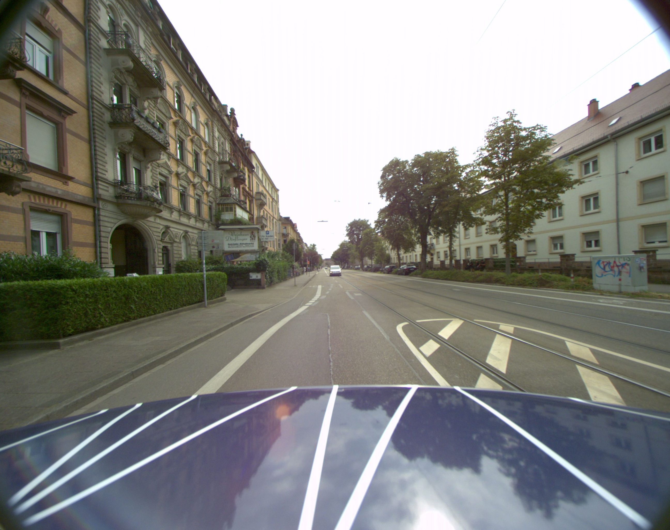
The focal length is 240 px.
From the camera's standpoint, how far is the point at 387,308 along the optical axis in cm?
903

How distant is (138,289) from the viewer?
20.4 ft

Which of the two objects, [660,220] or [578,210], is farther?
[578,210]

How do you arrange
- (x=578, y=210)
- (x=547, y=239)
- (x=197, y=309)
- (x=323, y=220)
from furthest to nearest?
(x=323, y=220) → (x=547, y=239) → (x=578, y=210) → (x=197, y=309)

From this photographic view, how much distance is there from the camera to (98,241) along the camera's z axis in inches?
428

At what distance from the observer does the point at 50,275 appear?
7.40m

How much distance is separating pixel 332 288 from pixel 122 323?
504 inches

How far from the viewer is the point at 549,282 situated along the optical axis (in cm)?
1210

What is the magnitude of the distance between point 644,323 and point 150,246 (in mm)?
20718

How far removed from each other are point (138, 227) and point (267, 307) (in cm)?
978

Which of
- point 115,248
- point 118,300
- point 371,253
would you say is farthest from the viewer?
point 371,253

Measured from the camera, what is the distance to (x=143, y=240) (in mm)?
14202

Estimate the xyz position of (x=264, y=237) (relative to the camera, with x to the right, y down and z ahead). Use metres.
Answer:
(-5.24, -2.24, 17.27)

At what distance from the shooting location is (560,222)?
21.4m

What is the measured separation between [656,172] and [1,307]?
29.7 m

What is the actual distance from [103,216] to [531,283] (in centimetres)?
2180

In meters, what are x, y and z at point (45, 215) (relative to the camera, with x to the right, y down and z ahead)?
(-11.11, -1.98, 9.00)

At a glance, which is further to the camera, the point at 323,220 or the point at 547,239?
the point at 323,220

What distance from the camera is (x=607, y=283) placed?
9.88 metres

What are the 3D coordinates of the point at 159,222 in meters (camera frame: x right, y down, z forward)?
(-11.38, -2.87, 15.17)

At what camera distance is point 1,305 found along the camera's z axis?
4.42 m

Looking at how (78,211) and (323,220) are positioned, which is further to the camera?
(323,220)

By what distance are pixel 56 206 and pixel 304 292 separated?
1158cm
